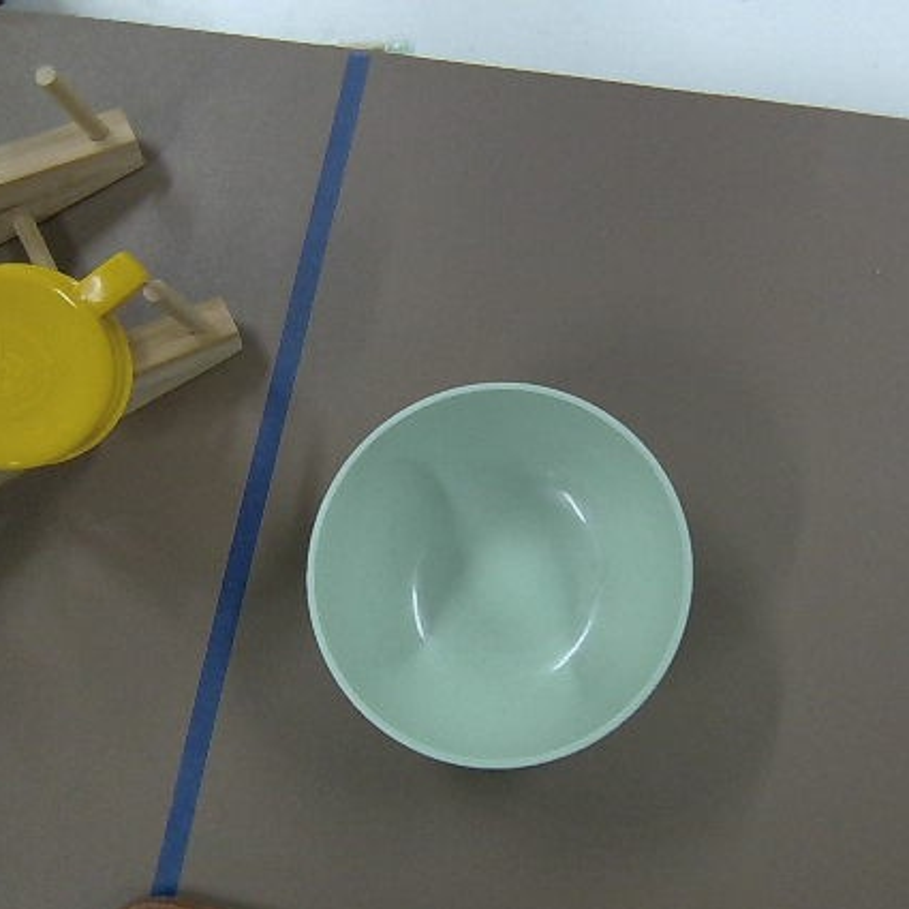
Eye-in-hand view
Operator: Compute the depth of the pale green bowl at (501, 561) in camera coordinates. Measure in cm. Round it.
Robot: 39
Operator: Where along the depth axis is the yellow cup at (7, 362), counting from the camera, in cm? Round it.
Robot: 32
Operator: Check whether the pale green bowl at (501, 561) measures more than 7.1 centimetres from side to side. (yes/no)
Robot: yes
